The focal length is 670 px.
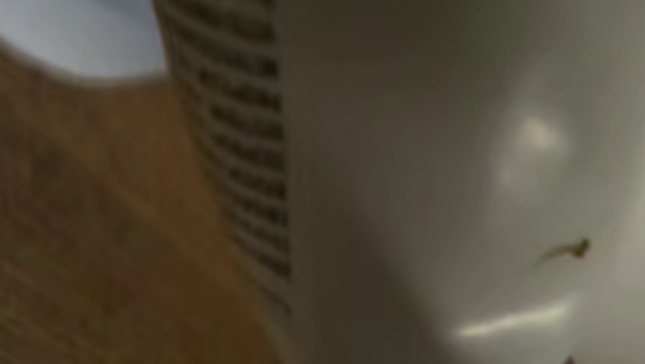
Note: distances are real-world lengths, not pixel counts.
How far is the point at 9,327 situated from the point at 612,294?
371mm

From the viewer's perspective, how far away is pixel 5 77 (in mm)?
163

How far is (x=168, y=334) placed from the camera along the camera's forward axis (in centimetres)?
21.0

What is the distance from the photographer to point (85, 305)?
0.186 m

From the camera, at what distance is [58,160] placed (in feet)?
0.576

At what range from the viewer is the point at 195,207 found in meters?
0.213

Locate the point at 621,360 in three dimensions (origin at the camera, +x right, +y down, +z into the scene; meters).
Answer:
(0.236, 0.141, 0.506)

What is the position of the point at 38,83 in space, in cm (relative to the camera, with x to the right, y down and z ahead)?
(-6.7, -2.4, 16.9)

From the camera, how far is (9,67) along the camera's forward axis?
0.163 m

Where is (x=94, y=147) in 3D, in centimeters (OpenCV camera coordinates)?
(-5.8, -0.9, 18.3)

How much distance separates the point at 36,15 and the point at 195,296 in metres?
0.102

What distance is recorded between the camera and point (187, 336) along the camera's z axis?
21.6 cm

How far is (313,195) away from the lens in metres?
0.067

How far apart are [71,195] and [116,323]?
0.129 ft

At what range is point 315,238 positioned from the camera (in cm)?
6.8
